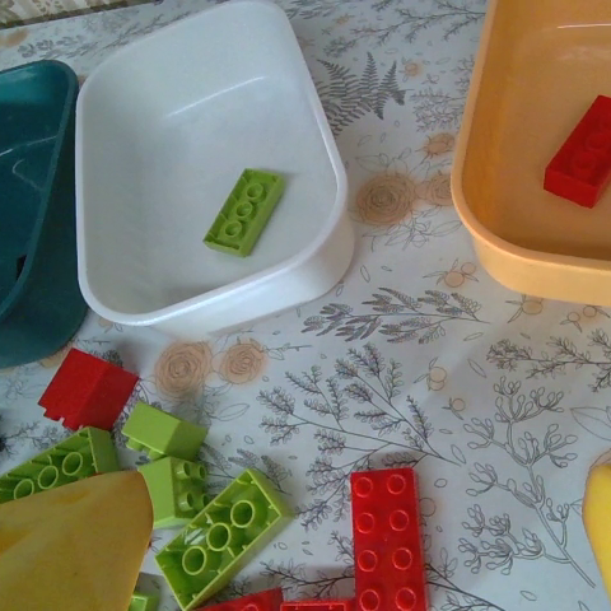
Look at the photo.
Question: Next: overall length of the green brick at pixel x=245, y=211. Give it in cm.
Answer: I'd put the green brick at pixel x=245, y=211 at 6.7 cm.

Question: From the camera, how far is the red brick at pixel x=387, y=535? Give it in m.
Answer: 0.230 m or so.

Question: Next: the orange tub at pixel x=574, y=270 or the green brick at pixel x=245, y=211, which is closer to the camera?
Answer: The orange tub is closest.

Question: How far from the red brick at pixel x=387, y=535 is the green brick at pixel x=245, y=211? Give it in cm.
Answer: Around 22.7 cm, point to point.

